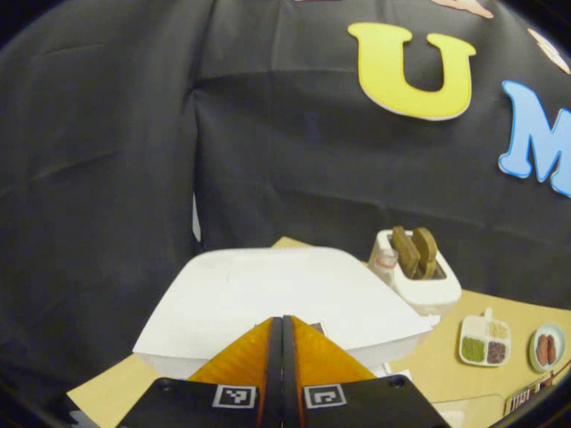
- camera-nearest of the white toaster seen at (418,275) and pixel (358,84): white toaster seen at (418,275)
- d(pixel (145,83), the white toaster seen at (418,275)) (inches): 35.6
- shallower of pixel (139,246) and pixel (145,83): pixel (145,83)
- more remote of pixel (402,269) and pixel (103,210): pixel (103,210)
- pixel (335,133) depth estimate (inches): 23.3
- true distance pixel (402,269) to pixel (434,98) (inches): 18.5
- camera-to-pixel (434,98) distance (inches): 17.0
